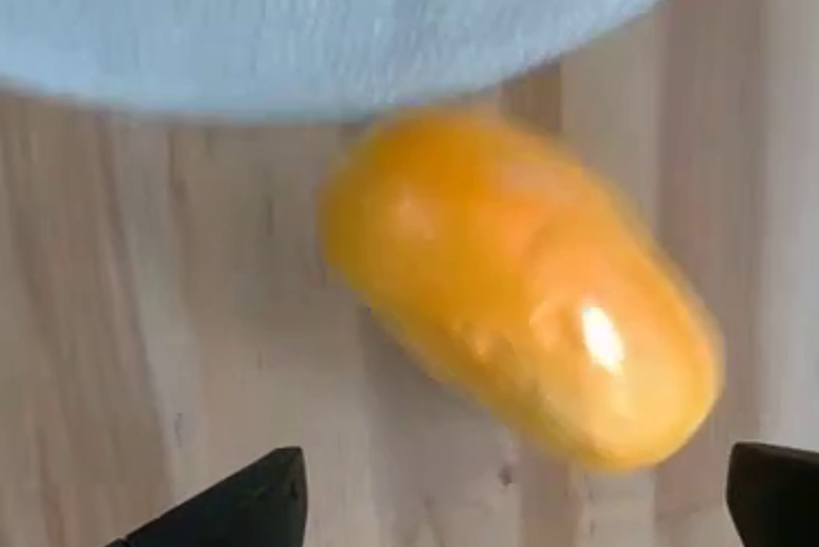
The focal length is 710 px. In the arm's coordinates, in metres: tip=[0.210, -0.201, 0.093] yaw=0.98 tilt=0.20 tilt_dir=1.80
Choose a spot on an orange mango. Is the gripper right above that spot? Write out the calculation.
Orange mango: at (521, 286)
Where the gripper would land: (469, 386)
Gap right in the image ≈ 0.010 m
Gap up in the image ≈ 0.022 m
Image right, in the arm's axes = (cos(yaw), sin(yaw)) = (cos(0.98), sin(0.98)) = (0.557, 0.830)
Image up, in the arm's axes = (-sin(yaw), cos(yaw)) = (-0.830, 0.557)
Move = gap right × image right + gap up × image up = 0.010 × (0.557, 0.830) + 0.022 × (-0.830, 0.557) = (-0.013, 0.021) m
Goal = tip + move = (0.210, -0.201) + (-0.013, 0.021) = (0.197, -0.180) m
Length of the move = √((-0.013)² + 0.021²) = 0.025 m
Lined up (within 0.02 m)? 0.025 ≥ 0.02, so no
